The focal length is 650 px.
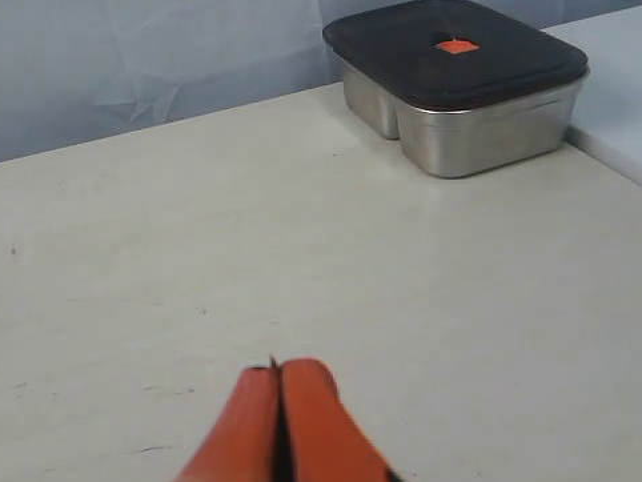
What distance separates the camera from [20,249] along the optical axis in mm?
491

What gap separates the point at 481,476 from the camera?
30.0 centimetres

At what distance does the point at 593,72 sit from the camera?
0.609 meters

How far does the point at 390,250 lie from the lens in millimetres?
441

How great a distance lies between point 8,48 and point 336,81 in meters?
0.336

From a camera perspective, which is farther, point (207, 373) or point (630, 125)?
point (630, 125)

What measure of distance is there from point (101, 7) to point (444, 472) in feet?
1.748

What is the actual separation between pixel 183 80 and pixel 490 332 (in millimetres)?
451

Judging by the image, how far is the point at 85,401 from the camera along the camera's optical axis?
1.174ft

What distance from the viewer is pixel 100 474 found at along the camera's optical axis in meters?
0.318

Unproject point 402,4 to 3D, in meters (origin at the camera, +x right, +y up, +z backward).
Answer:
(0.080, 0.231, -0.650)

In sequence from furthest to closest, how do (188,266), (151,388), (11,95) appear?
(11,95), (188,266), (151,388)

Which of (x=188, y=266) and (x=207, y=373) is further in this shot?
(x=188, y=266)

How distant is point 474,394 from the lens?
1.106ft

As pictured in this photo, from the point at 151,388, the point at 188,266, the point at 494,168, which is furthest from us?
the point at 494,168

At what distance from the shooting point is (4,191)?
0.573 meters

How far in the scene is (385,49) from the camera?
0.557 meters

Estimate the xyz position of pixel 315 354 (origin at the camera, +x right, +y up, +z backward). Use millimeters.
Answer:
(-3, -64, -370)

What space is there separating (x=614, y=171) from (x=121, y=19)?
0.462m

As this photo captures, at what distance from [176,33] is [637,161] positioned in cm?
43.6

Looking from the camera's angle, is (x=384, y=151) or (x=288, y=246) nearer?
(x=288, y=246)

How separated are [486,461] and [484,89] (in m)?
0.270

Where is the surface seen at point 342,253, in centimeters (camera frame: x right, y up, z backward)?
(1.5, -0.9, -44.3)
